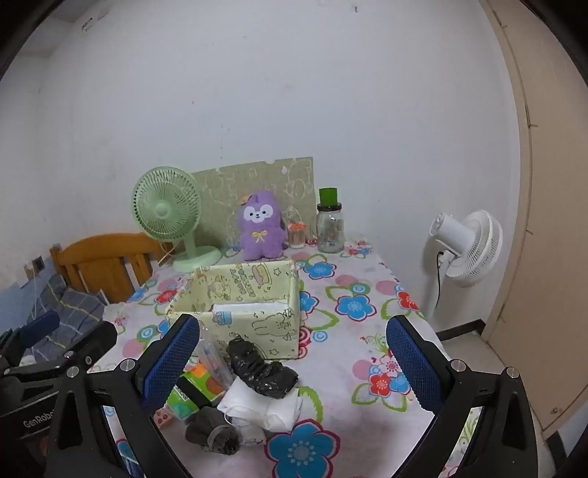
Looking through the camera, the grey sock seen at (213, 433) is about 6.8 in away.
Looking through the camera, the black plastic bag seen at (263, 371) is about 9.6 in away.
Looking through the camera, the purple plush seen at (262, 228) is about 25.8 in away.
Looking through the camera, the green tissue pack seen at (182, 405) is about 7.7 in away.
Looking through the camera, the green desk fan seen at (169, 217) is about 20.9 in away.
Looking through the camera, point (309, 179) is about 28.4 in away.
